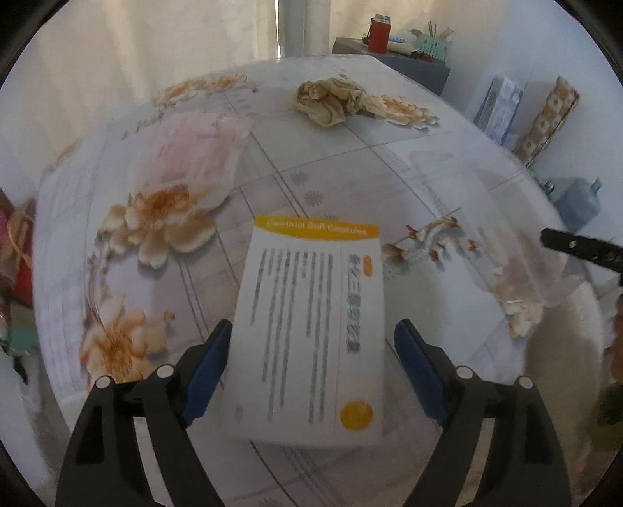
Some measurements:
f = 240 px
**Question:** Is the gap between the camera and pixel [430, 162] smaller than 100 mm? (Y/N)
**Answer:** N

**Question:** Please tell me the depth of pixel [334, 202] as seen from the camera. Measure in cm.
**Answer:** 18.4 cm

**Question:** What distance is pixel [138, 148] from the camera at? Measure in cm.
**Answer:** 21.4 cm

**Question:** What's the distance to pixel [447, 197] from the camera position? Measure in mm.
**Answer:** 199 mm

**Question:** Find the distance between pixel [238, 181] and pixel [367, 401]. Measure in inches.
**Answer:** 7.3 in

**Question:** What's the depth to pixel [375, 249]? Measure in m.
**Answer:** 0.128 m

